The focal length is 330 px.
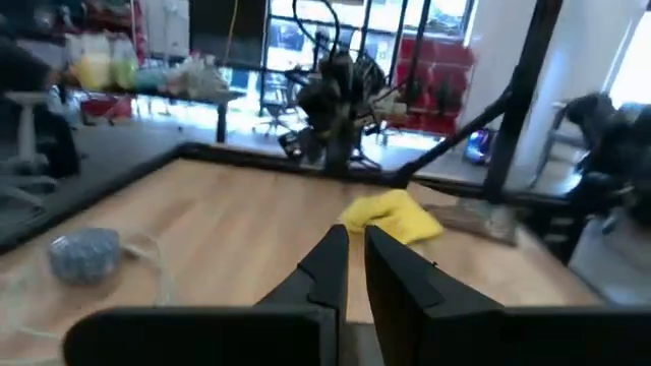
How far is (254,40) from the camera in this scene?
14.472ft

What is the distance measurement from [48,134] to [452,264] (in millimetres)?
2703

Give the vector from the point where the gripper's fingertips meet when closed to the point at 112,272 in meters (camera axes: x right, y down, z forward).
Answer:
(-0.246, 0.076, 0.248)

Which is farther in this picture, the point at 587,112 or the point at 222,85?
the point at 222,85

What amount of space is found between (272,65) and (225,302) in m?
4.567

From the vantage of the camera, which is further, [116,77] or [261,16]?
[261,16]

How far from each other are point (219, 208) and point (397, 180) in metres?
0.412

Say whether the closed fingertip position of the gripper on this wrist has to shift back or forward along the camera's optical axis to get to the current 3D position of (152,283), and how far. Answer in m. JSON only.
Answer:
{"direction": "forward", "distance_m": 0.242}

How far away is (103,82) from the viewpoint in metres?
2.105

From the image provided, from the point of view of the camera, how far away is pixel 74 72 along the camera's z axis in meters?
2.079

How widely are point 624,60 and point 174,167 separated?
446.2cm

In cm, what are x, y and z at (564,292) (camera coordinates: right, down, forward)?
(31.3, 14.1, 43.3)

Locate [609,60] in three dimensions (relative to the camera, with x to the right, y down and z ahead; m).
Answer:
(2.949, -1.317, 3.415)

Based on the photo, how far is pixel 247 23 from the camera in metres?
4.356

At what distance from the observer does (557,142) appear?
362.2 centimetres

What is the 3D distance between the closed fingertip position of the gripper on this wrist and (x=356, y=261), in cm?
34.8

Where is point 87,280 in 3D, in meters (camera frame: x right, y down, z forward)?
(-0.244, 0.096, 0.332)

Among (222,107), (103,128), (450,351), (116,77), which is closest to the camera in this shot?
(450,351)

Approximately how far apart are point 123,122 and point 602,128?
492.0 cm

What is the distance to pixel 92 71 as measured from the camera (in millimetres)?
2047

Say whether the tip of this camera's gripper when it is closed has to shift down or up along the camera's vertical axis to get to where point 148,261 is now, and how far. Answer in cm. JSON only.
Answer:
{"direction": "down", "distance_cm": 7.0}

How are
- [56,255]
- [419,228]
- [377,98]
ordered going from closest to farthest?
[56,255]
[419,228]
[377,98]

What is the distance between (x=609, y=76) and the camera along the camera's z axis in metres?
3.451

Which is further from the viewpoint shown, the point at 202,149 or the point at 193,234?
the point at 202,149

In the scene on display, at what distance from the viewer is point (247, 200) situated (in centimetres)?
59.2

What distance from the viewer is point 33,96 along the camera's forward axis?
1.921m

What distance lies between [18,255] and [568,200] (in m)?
0.995
